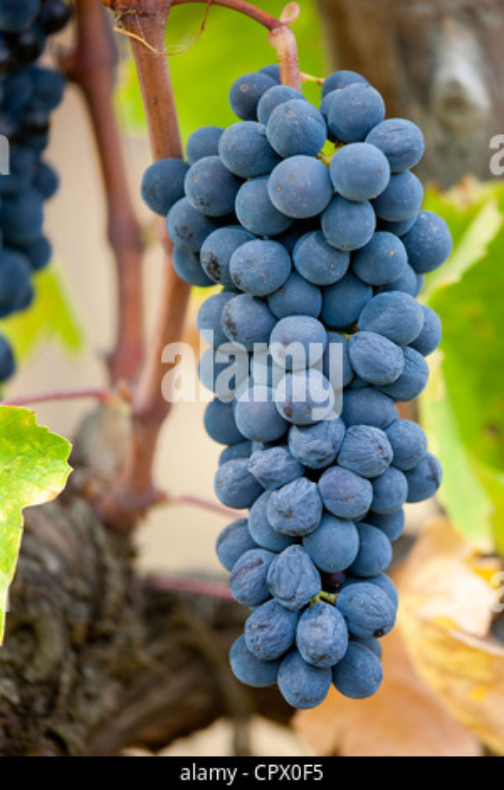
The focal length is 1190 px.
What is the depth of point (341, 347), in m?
0.313
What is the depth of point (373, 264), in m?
0.310
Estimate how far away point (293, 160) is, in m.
0.298
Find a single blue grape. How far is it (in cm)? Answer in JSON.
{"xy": [299, 187], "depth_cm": 29.5}
